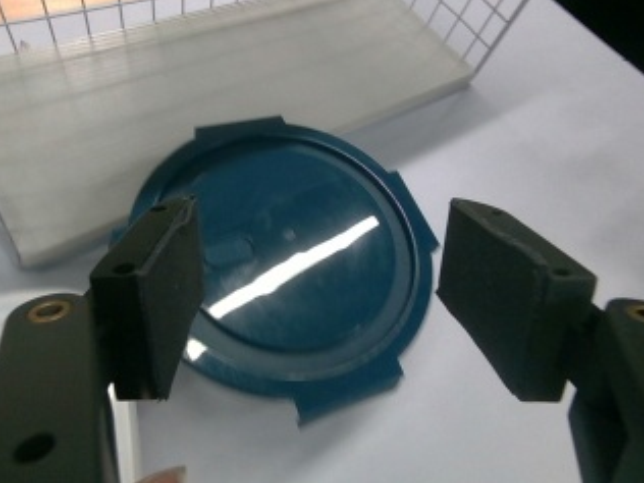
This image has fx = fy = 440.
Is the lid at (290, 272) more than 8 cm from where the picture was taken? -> Yes
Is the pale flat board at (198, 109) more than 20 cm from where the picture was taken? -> Yes
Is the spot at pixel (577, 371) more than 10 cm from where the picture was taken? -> No
